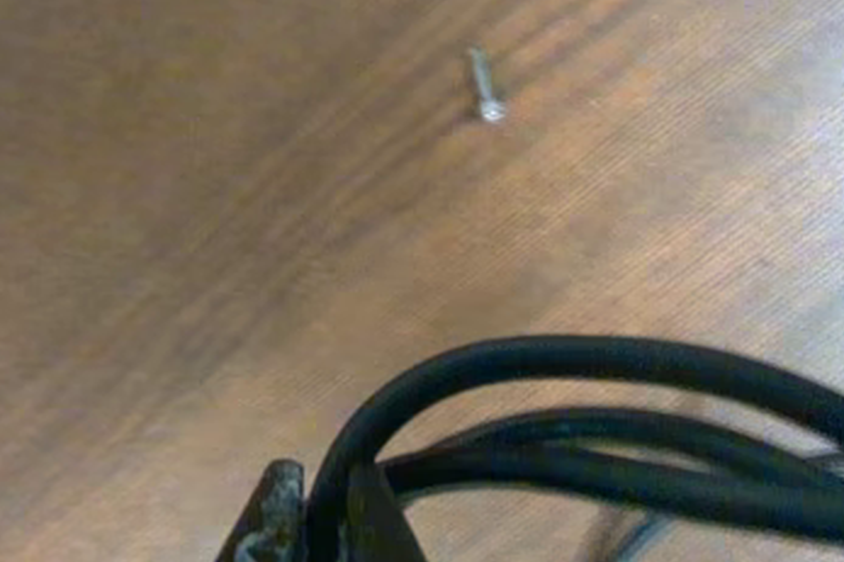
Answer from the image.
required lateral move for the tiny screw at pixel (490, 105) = right
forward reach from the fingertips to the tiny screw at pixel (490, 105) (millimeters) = 167
